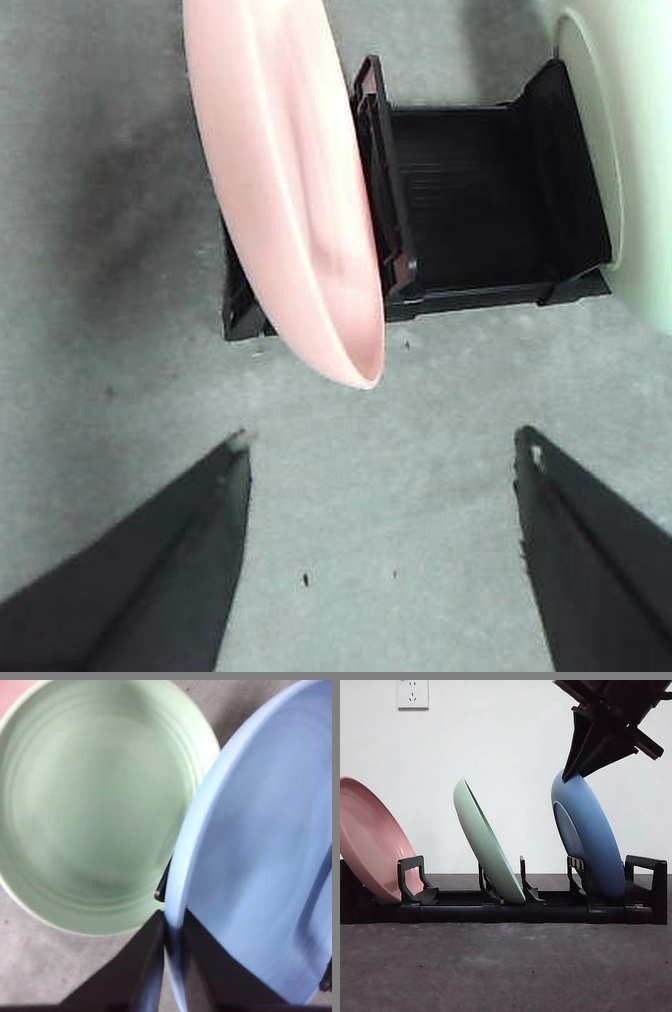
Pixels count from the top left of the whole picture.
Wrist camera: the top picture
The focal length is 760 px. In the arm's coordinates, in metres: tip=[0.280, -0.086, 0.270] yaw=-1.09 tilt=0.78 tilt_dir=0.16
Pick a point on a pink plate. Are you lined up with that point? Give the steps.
Pink plate: pixel (281, 155)
Spot straight below the gripper: (223, 531)
Gap right in the picture ≈ -0.011 m (measured in the arm's xy plane; from this camera angle, the point appears right of the landing spot)
Gap up in the picture ≈ 0.089 m
Picture right, in the arm's axes = (cos(yaw), sin(yaw)) = (cos(-1.09), sin(-1.09)) = (0.462, -0.887)
Picture up, in the arm's axes = (-sin(yaw), cos(yaw)) = (0.887, 0.462)
Move = gap right * picture right + gap up * picture up = -0.011 * (0.462, -0.887) + 0.089 * (0.887, 0.462) = (0.074, 0.051) m
Target = tip + move = (0.280, -0.086) + (0.074, 0.051) = (0.354, -0.035) m
Distance to move = sqrt(0.074^2 + 0.051^2) = 0.090 m
Lined up (within 0.02 m)? 0.090 >= 0.02, so no
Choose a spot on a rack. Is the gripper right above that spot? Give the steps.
Rack: pixel (466, 203)
Spot straight below the gripper: (223, 531)
Gap right in the picture ≈ 0.119 m
Gap up in the picture ≈ 0.174 m
Picture right, in the arm's axes = (cos(yaw), sin(yaw)) = (cos(-1.09), sin(-1.09)) = (0.462, -0.887)
Picture up, in the arm's axes = (-sin(yaw), cos(yaw)) = (0.887, 0.462)
Move = gap right * picture right + gap up * picture up = 0.119 * (0.462, -0.887) + 0.174 * (0.887, 0.462) = (0.209, -0.025) m
Target = tip + move = (0.280, -0.086) + (0.209, -0.025) = (0.489, -0.111) m
Distance to move = sqrt(0.209^2 + (-0.025)^2) = 0.210 m
Lined up (within 0.02 m)? 0.210 >= 0.02, so no
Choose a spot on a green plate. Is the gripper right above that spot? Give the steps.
Green plate: pixel (649, 121)
Spot straight below the gripper: (223, 531)
Gap right in the picture ≈ 0.127 m
Gap up in the picture ≈ 0.138 m
Picture right, in the arm's axes = (cos(yaw), sin(yaw)) = (cos(-1.09), sin(-1.09)) = (0.462, -0.887)
Picture up, in the arm's axes = (-sin(yaw), cos(yaw)) = (0.887, 0.462)
Move = gap right * picture right + gap up * picture up = 0.127 * (0.462, -0.887) + 0.138 * (0.887, 0.462) = (0.181, -0.049) m
Target = tip + move = (0.280, -0.086) + (0.181, -0.049) = (0.461, -0.135) m
Distance to move = sqrt(0.181^2 + (-0.049)^2) = 0.188 m
Lined up (within 0.02 m)? 0.188 >= 0.02, so no
